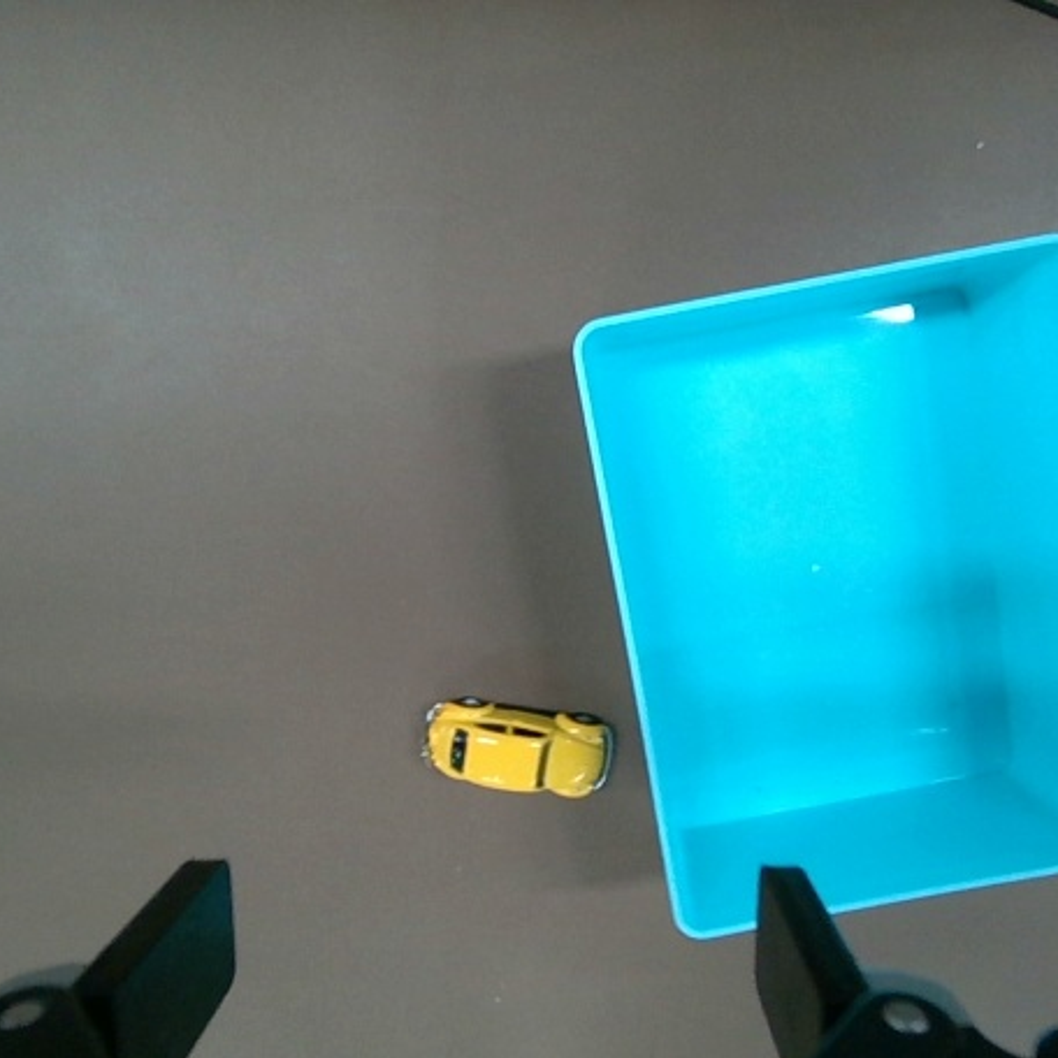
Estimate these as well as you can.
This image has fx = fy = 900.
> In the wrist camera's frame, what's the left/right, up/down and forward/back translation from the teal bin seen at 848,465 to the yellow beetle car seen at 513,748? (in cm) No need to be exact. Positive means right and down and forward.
-19, 16, 0
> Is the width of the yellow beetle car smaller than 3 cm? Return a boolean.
False
